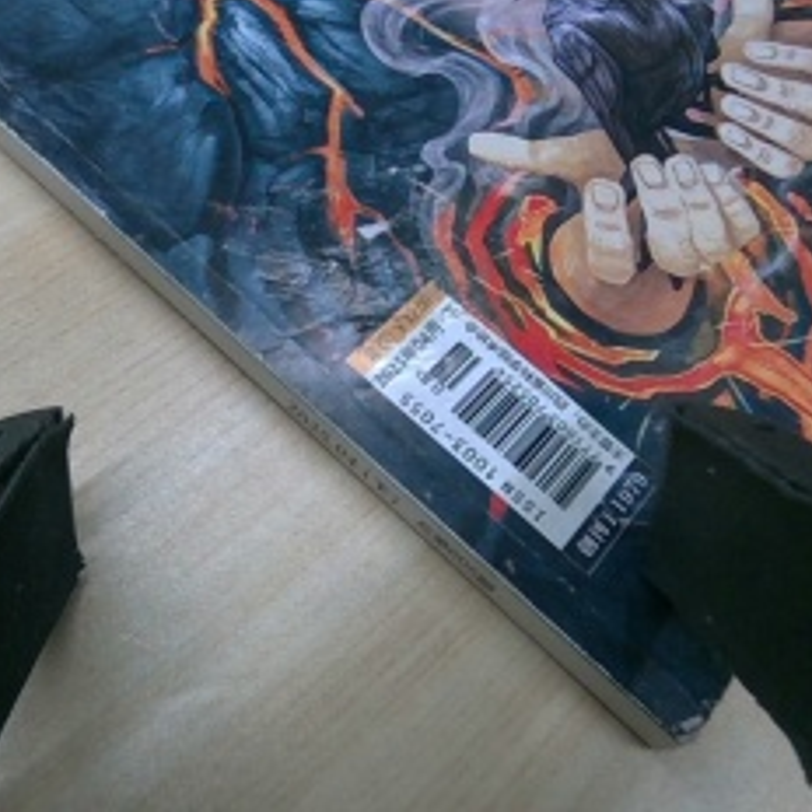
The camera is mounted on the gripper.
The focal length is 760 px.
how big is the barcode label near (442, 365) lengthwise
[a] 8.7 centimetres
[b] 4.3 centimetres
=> b
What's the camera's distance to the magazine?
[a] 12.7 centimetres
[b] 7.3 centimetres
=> a
